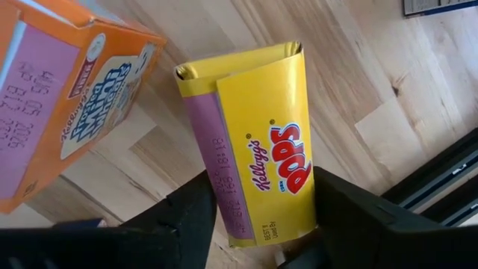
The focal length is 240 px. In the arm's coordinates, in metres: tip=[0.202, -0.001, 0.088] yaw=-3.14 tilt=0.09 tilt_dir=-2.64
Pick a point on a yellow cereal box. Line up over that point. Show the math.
Yellow cereal box: pixel (261, 149)
Going straight down, the gripper lands at: (267, 176)
Offset right in the picture ≈ -0.007 m
Offset up in the picture ≈ 0.023 m
Picture right, in the arm's axes = (cos(yaw), sin(yaw)) = (cos(-3.14), sin(-3.14)) = (-1.000, -0.002)
Picture up, in the arm's axes = (-sin(yaw), cos(yaw)) = (0.002, -1.000)
Move = offset right · picture right + offset up · picture up = -0.007 · (-1.000, -0.002) + 0.023 · (0.002, -1.000) = (0.007, -0.023) m
New position = tip + move = (0.202, -0.001) + (0.007, -0.023) = (0.209, -0.024) m
Distance to move = √(0.007² + (-0.023)²) = 0.024 m
Already lined up (within 0.02 m)? 0.024 ≥ 0.02, so no
